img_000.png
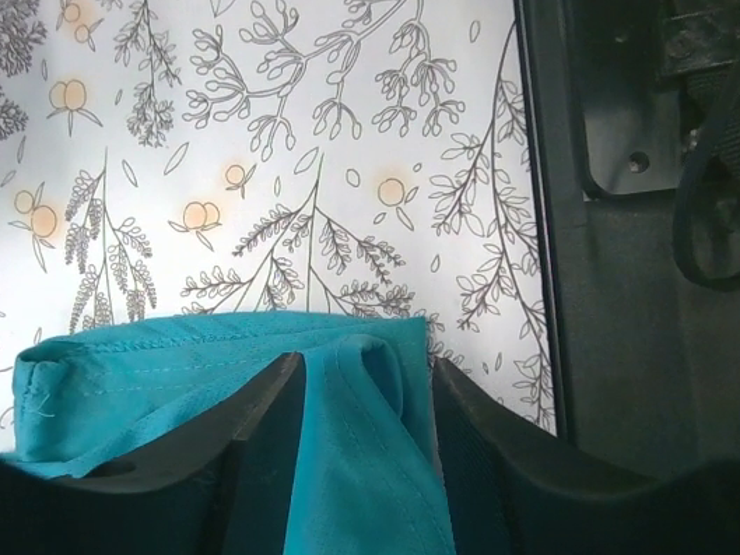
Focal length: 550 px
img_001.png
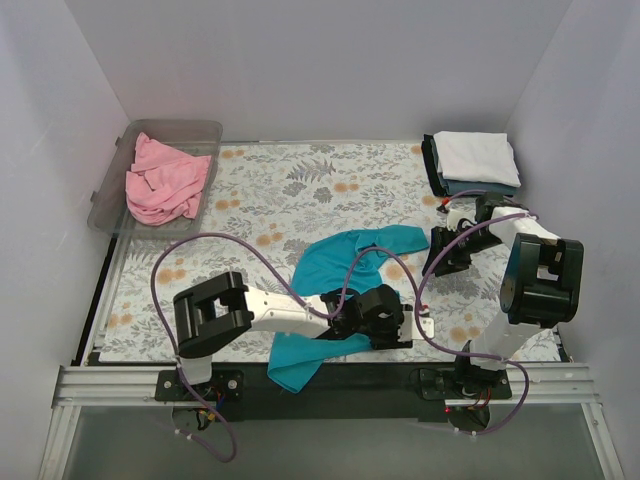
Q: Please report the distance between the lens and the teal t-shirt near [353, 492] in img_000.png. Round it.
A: 17 centimeters.
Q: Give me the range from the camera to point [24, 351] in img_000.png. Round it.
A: 18 centimeters.
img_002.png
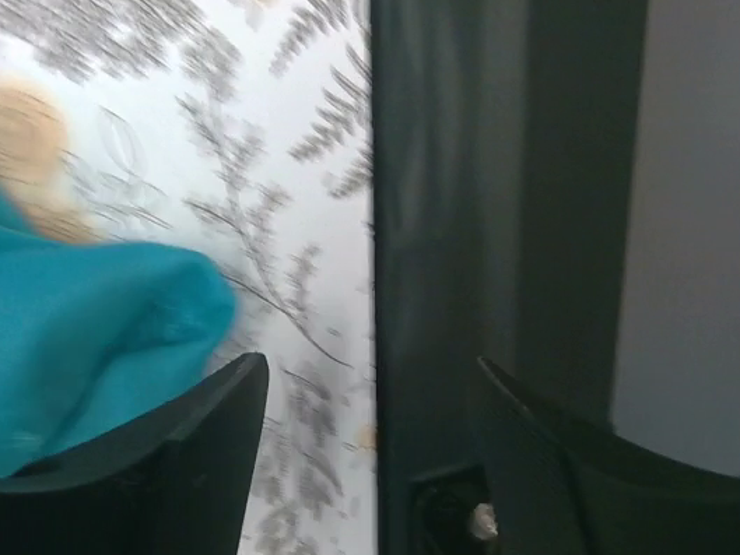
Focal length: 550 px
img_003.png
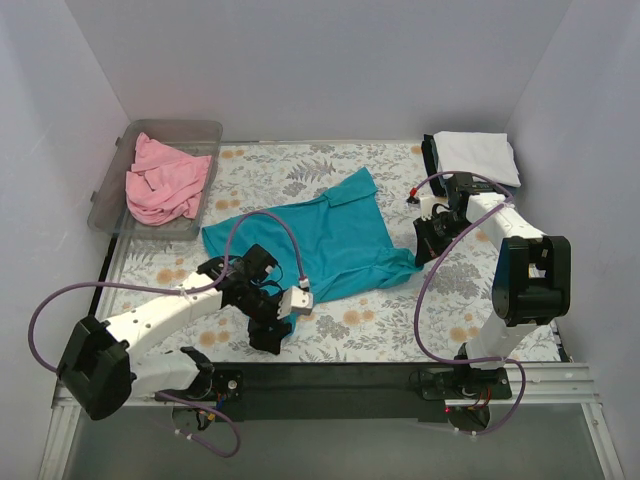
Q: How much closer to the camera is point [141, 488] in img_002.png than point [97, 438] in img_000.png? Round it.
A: 12 centimeters.
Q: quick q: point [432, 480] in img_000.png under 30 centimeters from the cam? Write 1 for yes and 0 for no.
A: 1
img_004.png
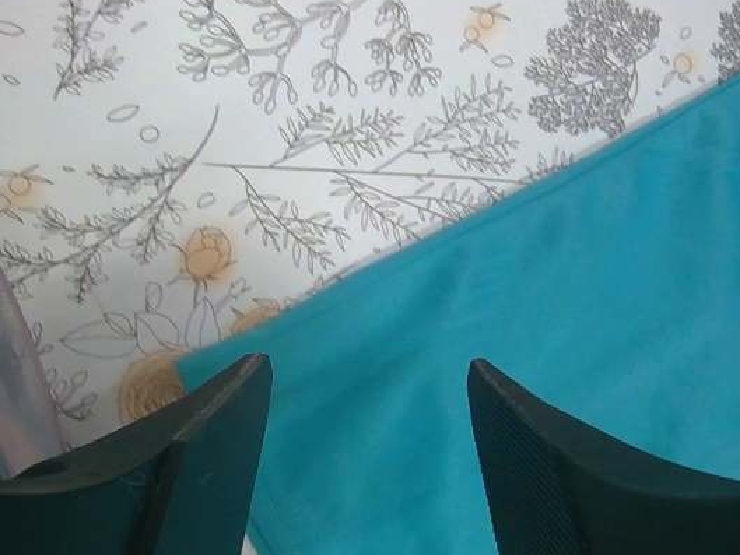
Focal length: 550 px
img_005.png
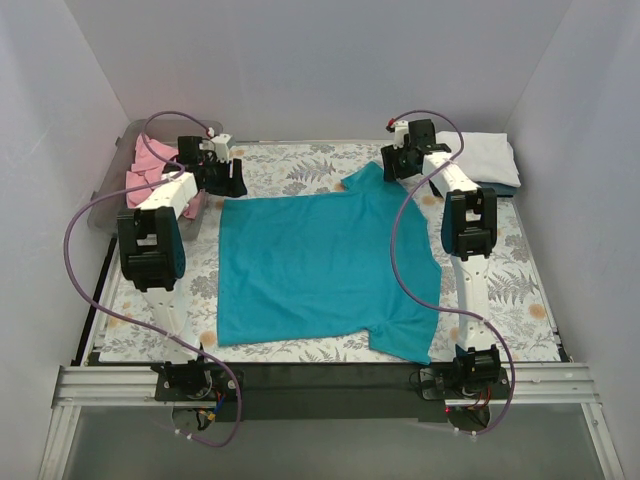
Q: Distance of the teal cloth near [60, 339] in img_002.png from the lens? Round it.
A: 16 centimeters.
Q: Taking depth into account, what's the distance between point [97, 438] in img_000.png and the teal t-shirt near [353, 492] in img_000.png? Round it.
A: 9 centimeters.
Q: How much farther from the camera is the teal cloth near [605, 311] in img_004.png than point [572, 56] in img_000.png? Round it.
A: 7 centimeters.
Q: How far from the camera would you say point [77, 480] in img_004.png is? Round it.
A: 7 centimeters.
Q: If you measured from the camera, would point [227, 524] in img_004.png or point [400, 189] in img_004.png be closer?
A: Point [227, 524] in img_004.png.
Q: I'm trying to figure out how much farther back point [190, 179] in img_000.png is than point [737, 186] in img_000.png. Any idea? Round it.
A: 3 centimeters.
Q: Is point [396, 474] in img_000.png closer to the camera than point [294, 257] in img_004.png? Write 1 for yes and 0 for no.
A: 1
